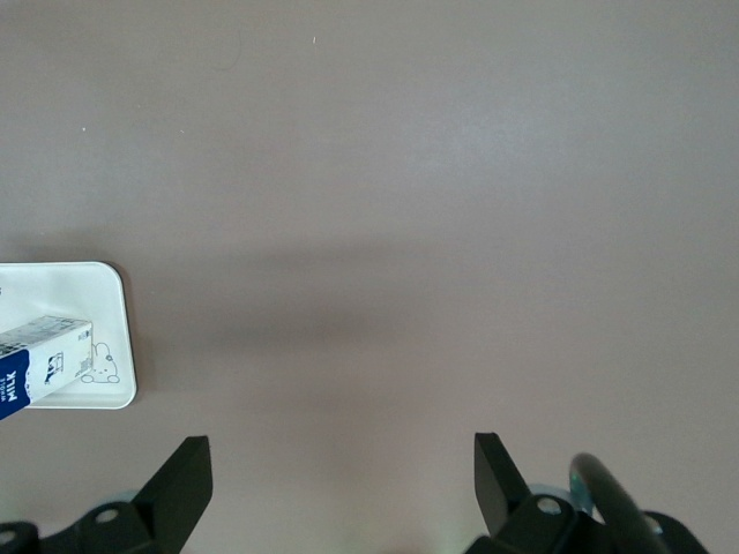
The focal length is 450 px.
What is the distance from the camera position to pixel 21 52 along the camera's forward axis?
0.571 meters

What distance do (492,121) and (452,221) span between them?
0.422ft

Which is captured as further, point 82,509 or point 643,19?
point 82,509

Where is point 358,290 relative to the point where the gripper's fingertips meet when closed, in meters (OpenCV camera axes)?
(-0.008, -0.044, 0.433)

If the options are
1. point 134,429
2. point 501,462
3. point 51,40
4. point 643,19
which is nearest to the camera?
point 501,462

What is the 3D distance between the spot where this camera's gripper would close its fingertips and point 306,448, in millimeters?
528

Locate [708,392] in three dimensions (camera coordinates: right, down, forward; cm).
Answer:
(44.5, 15.1, 58.5)

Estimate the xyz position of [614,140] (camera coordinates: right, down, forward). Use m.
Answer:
(0.292, -0.167, 0.533)

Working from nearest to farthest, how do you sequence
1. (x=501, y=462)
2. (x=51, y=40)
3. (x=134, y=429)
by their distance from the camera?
1. (x=501, y=462)
2. (x=51, y=40)
3. (x=134, y=429)

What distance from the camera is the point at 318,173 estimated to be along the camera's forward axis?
57.0 cm

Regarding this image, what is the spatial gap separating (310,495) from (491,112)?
591mm

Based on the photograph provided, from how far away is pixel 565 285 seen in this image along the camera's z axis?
22.56 inches

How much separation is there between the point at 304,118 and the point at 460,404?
17.01 inches

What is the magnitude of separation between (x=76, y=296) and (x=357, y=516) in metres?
0.516

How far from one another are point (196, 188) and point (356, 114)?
0.755ft

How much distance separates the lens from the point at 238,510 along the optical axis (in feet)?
2.236

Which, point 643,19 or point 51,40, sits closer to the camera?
point 643,19

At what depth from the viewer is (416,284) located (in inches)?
23.18

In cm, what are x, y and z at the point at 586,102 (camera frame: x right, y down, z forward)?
(25.4, -21.1, 52.8)

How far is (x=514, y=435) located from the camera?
2.033 feet

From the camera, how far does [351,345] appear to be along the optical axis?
2.009ft

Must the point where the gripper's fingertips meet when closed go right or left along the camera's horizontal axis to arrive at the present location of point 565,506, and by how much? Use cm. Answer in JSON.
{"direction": "right", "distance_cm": 5.6}

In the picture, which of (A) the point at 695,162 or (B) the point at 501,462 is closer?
(B) the point at 501,462

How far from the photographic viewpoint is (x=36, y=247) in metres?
0.621

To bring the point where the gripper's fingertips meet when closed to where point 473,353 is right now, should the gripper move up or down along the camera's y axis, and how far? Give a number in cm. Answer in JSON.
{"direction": "down", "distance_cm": 4.1}

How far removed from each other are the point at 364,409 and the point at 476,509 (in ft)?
0.736

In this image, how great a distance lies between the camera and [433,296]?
59.0 centimetres
